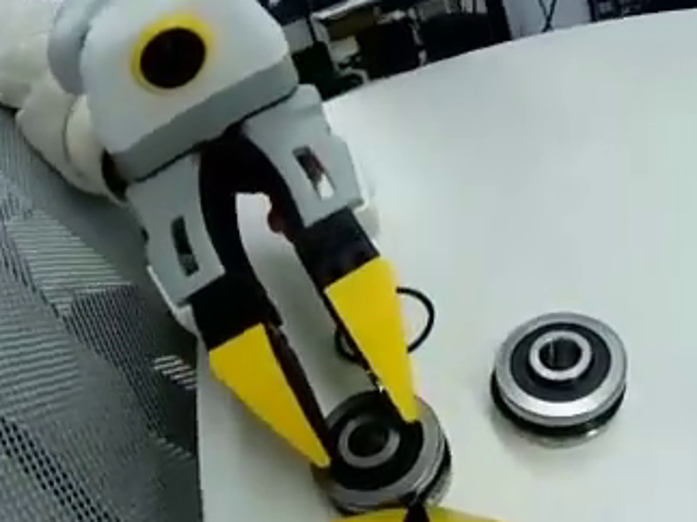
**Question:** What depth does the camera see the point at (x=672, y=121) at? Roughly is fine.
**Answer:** 25 centimetres

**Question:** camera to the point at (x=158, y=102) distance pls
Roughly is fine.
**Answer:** 14 centimetres

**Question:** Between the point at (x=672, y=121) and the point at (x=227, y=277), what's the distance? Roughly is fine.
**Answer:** 30 centimetres

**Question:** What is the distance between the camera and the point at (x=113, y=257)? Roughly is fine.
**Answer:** 27 centimetres

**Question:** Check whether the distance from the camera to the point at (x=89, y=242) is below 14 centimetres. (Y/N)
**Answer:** N

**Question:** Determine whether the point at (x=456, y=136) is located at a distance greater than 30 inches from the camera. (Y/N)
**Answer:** N

